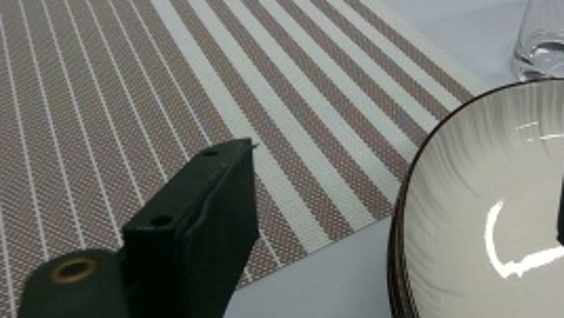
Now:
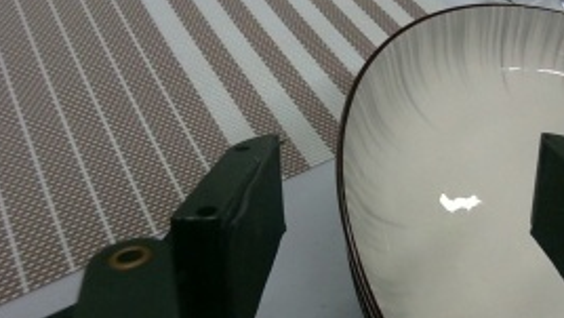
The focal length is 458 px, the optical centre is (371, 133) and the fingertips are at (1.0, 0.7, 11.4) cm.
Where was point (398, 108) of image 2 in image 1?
[449, 186]
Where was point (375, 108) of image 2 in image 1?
[427, 189]
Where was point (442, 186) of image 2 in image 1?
[495, 254]
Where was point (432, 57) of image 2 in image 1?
[474, 135]
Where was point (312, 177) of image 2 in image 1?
[357, 241]
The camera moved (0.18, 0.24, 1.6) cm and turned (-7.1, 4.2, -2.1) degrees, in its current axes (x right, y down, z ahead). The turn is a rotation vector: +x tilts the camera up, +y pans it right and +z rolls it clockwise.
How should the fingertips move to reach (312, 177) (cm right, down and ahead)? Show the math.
Same point in image 1: (357, 241)
Lens distortion: small
Without the rotation = (357, 241) rotated by (7.1, -4.2, 2.1) degrees = (321, 182)
Shift in x = 321 - 312 = 9 px, too small to triangulate
Depth ≈ 18.1 cm
Right of the camera = (x - centre x) · depth / focal length = (312 - 371) · 18.1 / 458 = -2.3 cm
Down from the camera = (y - centre y) · depth / focal length = (177 - 133) · 18.1 / 458 = 1.7 cm
Offset = (right, down, depth) - fingertips = (-2.3, 1.7, 18.1) - (1.0, 0.7, 11.4) = (-3.3, 1.0, 6.7) cm
Between the fingers? no
